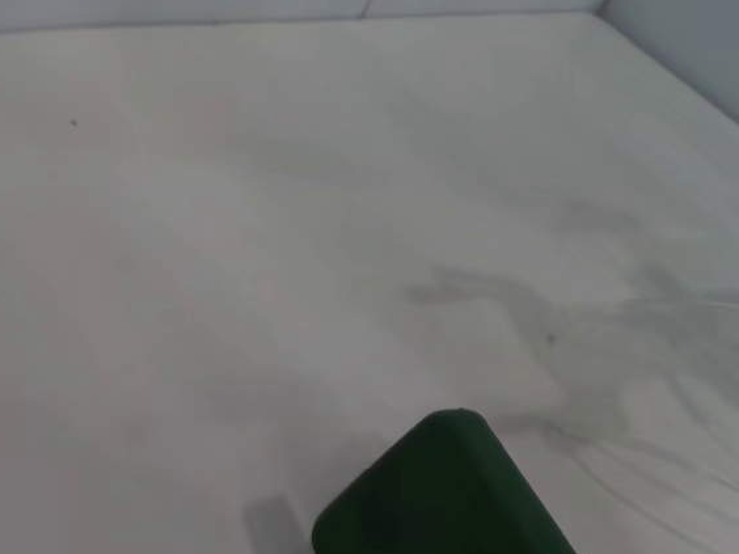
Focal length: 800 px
When you look at this picture and think about how far things are from the camera, which would you say is nearer, the spot at pixel (218, 531) or the spot at pixel (642, 210)?
the spot at pixel (218, 531)
Estimate the camera's range to the spot at pixel (727, 231).
about 59.2 centimeters
please estimate depth for the spot at pixel (198, 225)
about 35.4 centimeters
I need to know: is the spot at pixel (702, 153) nearer the camera than the spot at pixel (598, 283) is? Reply YES or NO.
NO
Distance between the spot at pixel (218, 531) and the spot at pixel (198, 225) please
about 14.6 centimeters
What's the z-distance of the spot at pixel (405, 25) from the camera?
about 60.3 centimeters
